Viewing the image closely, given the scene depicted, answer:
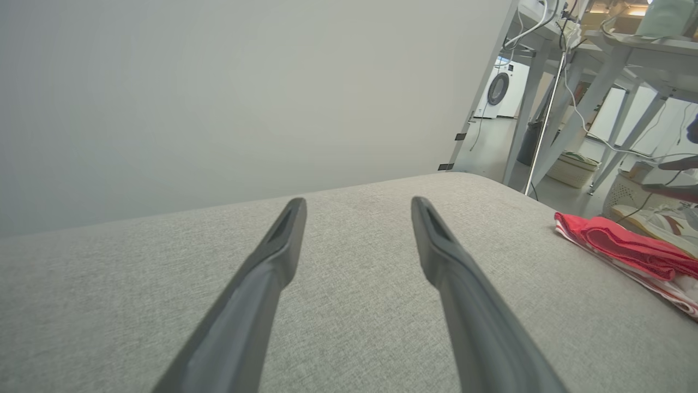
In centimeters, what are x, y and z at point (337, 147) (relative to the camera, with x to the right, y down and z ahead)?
(-2.3, -8.3, 56.1)

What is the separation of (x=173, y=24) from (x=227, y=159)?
206 mm

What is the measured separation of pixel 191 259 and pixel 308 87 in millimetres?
355

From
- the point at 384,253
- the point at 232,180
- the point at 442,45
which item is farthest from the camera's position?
the point at 442,45

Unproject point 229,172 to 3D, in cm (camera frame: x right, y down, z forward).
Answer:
(-21.4, -2.6, 47.6)

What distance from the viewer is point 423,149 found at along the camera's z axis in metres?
0.695

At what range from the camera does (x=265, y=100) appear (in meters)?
0.446

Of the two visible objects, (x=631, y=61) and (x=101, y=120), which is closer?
(x=101, y=120)

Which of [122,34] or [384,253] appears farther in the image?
[122,34]

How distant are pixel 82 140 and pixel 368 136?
47.8cm

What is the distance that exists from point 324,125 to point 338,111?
0.039 metres

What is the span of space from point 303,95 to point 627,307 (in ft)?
1.664

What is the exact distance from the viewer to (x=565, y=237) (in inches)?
14.07

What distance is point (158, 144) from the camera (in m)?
0.402

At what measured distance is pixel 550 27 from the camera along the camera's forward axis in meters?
0.867

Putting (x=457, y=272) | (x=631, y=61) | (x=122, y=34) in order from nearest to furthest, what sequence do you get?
(x=457, y=272), (x=122, y=34), (x=631, y=61)

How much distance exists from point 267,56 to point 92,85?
0.769 ft

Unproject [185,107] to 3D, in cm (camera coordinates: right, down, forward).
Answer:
(-24.6, -12.0, 39.6)

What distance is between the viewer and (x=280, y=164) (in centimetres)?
51.6

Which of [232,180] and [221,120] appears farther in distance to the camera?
[232,180]

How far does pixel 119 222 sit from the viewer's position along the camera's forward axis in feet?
0.819

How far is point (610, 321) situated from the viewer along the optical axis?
225mm

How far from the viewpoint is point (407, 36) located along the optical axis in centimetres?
50.6
